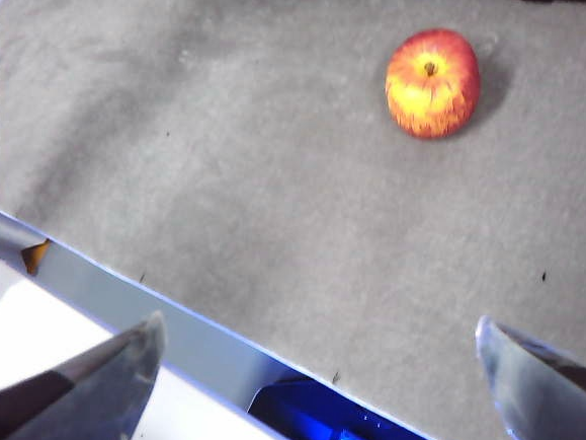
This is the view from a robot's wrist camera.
Before the grasp: does the streaked apple fit within a 11cm grip aperture?
Answer:
yep
Camera-to-rough table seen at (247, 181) range? Round it.
Answer:
about 43cm
